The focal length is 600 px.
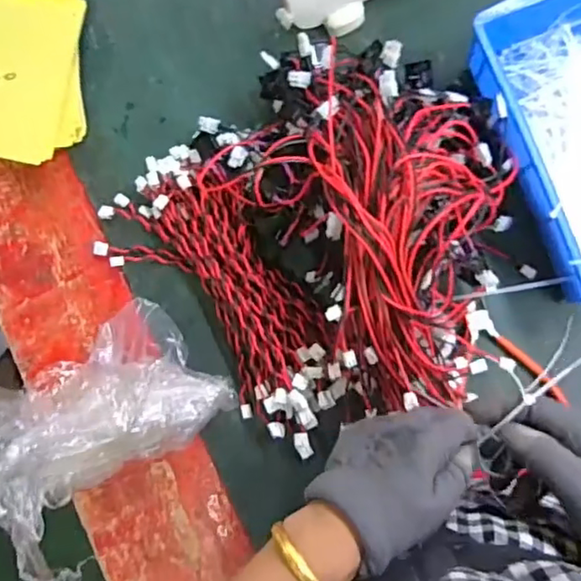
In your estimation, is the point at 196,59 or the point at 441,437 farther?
the point at 196,59

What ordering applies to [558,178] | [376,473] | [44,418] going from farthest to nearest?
[558,178] → [44,418] → [376,473]

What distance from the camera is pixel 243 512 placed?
2.073 ft

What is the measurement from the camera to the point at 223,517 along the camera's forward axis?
2.066 ft

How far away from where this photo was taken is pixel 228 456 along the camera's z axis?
63.2 cm

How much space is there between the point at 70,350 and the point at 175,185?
0.22 metres

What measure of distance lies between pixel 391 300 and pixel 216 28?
15.85 inches

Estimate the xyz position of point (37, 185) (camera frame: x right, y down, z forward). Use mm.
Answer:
(-294, -123, 701)

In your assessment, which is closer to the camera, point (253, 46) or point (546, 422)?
point (546, 422)

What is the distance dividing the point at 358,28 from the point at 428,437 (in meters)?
0.48

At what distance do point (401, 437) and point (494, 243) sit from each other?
0.30 metres

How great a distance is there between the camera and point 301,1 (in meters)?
0.61

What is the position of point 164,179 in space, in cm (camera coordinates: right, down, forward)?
(-13.7, -12.0, 65.3)

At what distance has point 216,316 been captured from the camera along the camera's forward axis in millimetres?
644

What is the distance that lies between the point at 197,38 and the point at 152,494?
516 millimetres

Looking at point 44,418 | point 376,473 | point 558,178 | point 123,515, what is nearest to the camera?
point 376,473

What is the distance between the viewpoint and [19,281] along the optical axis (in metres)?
0.69

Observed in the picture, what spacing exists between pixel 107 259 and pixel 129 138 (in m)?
0.14

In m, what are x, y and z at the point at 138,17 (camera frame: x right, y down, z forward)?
(-0.178, -0.321, 0.709)

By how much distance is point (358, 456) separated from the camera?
39.8 centimetres

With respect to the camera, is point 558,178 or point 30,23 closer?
point 558,178

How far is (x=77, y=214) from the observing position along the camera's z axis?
0.69 m

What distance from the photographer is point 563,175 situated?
1.894 feet
